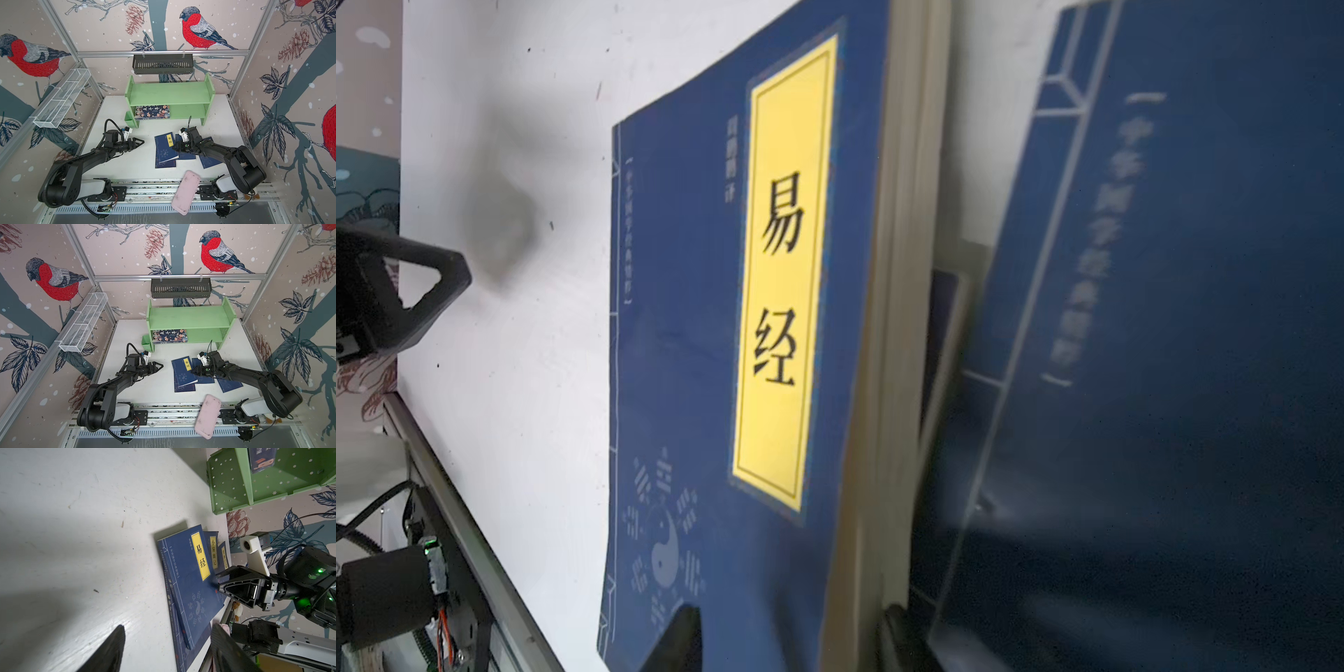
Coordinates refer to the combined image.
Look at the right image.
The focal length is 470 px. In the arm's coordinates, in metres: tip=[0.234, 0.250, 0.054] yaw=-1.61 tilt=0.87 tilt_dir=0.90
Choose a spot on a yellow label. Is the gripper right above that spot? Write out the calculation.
Yellow label: at (785, 276)
Going straight down, the gripper lands at: (817, 606)
Offset right in the picture ≈ -0.012 m
Offset up in the picture ≈ 0.069 m
Picture right, in the arm's axes = (cos(yaw), sin(yaw)) = (cos(-1.61), sin(-1.61)) = (-0.039, -0.999)
Picture up, in the arm's axes = (-sin(yaw), cos(yaw)) = (0.999, -0.039)
Move = offset right × picture right + offset up × picture up = -0.012 × (-0.039, -0.999) + 0.069 × (0.999, -0.039) = (0.069, 0.009) m
New position = tip + move = (0.234, 0.250) + (0.069, 0.009) = (0.303, 0.259) m
Distance to move = √(0.069² + 0.009²) = 0.070 m
Lined up (within 0.02 m)? 0.070 ≥ 0.02, so no
